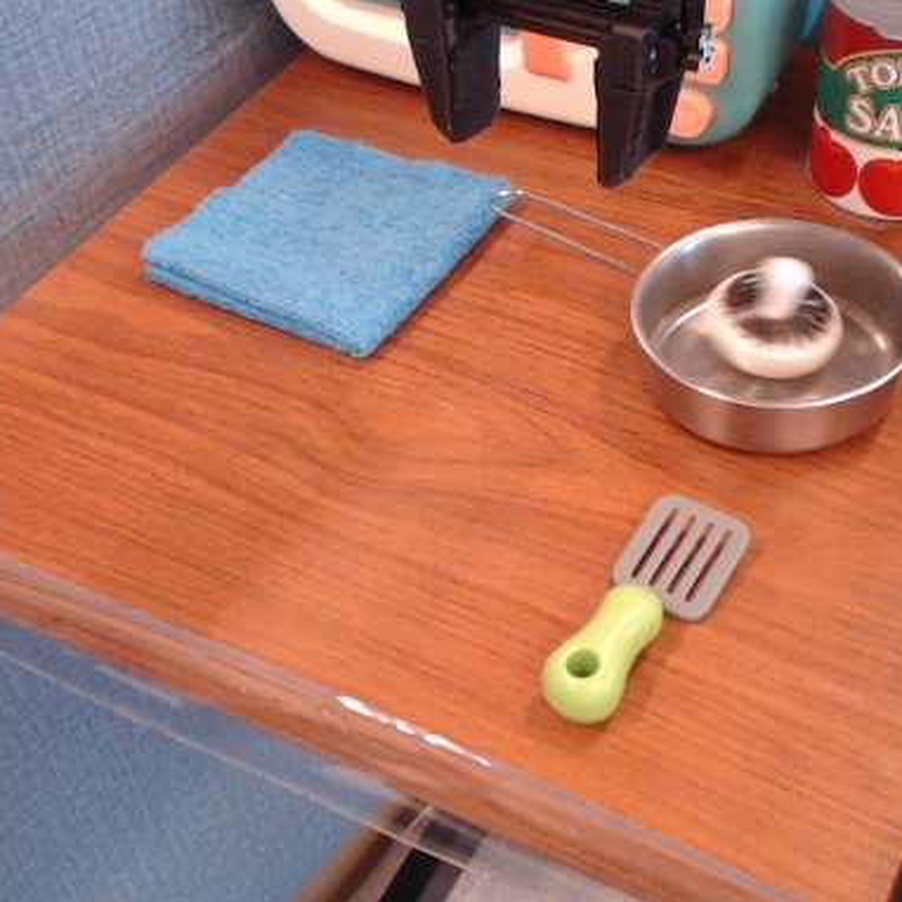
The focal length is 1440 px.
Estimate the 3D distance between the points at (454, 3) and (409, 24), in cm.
1.6
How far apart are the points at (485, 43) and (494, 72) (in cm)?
1.2
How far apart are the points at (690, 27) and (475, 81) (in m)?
0.082
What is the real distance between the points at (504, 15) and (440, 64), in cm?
2.5
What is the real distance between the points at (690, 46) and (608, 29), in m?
0.023
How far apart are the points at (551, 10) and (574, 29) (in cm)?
0.9
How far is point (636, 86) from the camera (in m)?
0.389
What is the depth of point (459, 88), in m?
0.431
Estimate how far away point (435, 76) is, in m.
0.425
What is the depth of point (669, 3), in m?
0.385
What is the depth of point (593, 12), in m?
0.394
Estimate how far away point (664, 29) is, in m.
0.386
